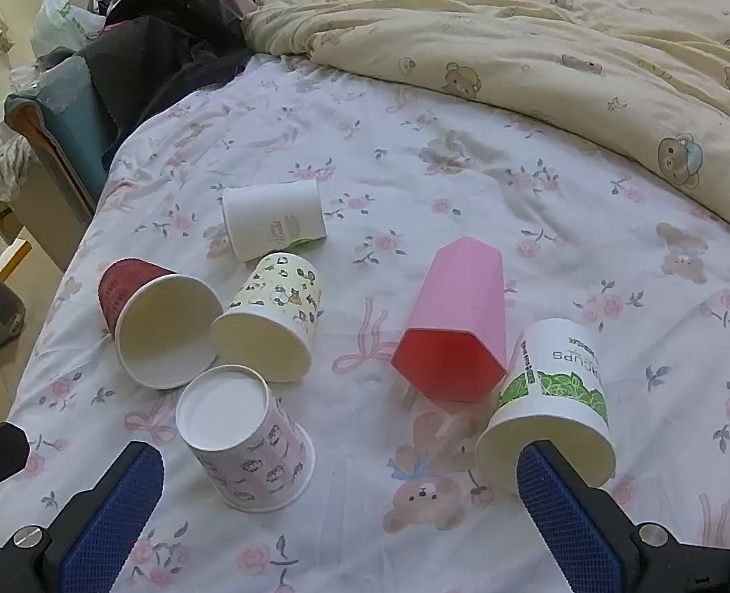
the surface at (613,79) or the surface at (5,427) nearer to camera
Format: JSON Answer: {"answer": "surface at (5,427)"}
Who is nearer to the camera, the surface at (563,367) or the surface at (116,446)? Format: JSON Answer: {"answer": "surface at (563,367)"}
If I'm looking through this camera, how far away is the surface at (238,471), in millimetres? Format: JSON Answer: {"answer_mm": 204}
